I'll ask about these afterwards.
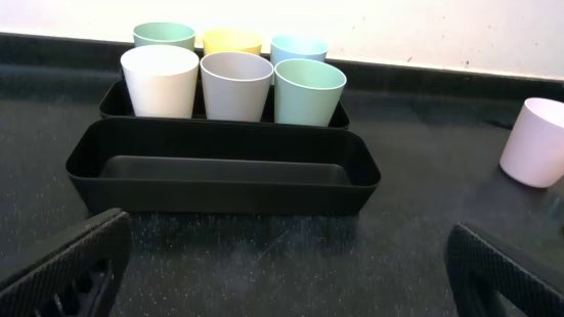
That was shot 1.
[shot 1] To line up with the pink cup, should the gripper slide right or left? Right.
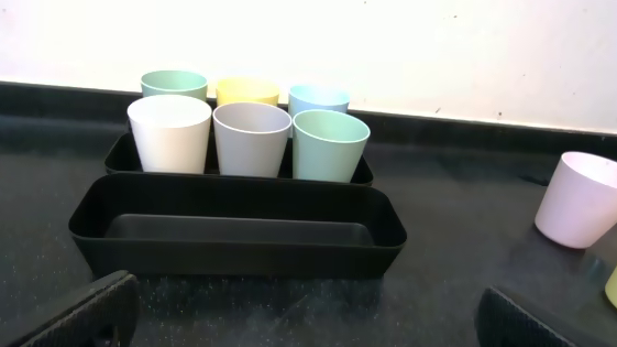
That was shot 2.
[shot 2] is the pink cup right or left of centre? Right.
